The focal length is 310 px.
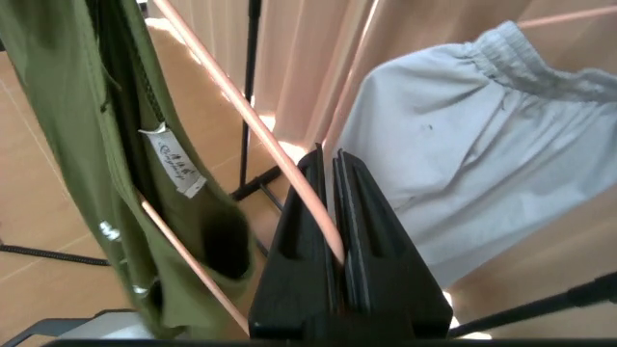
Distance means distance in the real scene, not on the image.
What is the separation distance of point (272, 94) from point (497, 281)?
36.78 inches

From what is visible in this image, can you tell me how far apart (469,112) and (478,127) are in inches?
0.73

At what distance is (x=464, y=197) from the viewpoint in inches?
14.89

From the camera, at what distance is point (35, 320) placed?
905mm

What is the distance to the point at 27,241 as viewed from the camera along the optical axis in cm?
102.2

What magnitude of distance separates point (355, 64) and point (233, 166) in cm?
60.4

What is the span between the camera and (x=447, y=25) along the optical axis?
60.6 centimetres

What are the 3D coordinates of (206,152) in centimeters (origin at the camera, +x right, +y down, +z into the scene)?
(-37.7, -7.7, 119.4)

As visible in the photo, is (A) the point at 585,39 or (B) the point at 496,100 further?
(A) the point at 585,39

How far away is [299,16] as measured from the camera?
796mm

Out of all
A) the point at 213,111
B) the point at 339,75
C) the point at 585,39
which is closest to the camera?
the point at 585,39

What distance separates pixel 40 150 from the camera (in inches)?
47.23

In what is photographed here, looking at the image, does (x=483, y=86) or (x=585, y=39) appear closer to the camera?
(x=483, y=86)

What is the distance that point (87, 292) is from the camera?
37.94 inches

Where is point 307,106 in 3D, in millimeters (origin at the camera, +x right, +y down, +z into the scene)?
(3, -215, 1017)

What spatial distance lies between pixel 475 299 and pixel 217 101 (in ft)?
3.985

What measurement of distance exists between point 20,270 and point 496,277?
1.455 meters

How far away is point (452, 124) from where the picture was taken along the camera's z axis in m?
0.332

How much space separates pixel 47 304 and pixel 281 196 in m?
0.782

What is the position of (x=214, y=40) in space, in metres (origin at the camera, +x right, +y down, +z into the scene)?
(-0.343, -0.494, 1.172)

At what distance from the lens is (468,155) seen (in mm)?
339

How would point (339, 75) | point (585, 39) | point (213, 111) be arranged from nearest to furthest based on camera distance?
point (585, 39), point (339, 75), point (213, 111)

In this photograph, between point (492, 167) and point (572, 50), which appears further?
point (572, 50)
